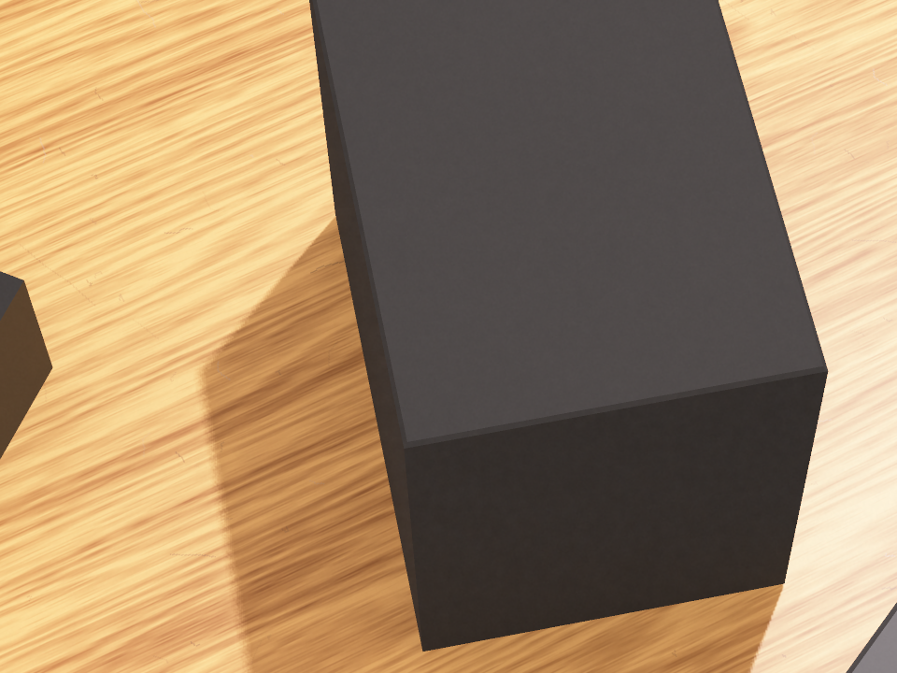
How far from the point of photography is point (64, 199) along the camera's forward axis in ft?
2.06

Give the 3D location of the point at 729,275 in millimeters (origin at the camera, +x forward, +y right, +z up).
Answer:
(500, 53, 11)

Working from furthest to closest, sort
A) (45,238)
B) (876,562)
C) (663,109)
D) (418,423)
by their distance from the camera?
(45,238) → (876,562) → (663,109) → (418,423)

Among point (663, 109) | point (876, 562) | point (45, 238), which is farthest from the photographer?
point (45, 238)

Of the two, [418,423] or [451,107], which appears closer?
[418,423]

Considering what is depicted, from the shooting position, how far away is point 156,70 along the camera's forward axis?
64.6cm

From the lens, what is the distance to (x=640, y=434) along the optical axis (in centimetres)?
49.8

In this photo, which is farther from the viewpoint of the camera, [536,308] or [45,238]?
[45,238]

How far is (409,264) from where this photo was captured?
503 mm

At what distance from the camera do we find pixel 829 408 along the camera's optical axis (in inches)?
23.48

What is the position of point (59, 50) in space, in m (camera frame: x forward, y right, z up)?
(0.650, -0.095, 0.070)

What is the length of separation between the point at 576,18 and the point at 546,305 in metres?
0.07

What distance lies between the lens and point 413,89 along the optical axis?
52.2 cm

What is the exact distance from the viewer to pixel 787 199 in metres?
0.62

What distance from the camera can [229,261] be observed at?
619 mm

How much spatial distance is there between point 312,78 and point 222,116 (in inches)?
0.94

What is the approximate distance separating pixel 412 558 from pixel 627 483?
0.05 meters

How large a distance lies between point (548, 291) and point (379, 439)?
10.7 cm

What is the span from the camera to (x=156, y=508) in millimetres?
589

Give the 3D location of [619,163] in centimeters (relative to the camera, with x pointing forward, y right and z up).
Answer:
(51.3, 3.3, 3.3)

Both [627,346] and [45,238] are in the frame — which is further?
[45,238]

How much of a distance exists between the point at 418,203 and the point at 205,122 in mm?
141

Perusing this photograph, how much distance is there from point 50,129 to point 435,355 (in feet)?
0.59
